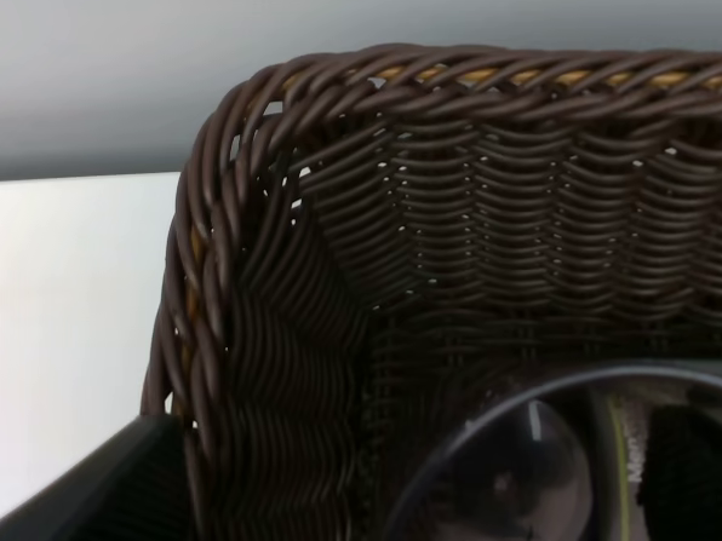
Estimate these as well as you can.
Input: Is the mauve translucent cup at <509, 461> at a distance of less than 100 mm from the tips of the gripper fingers?
Output: Yep
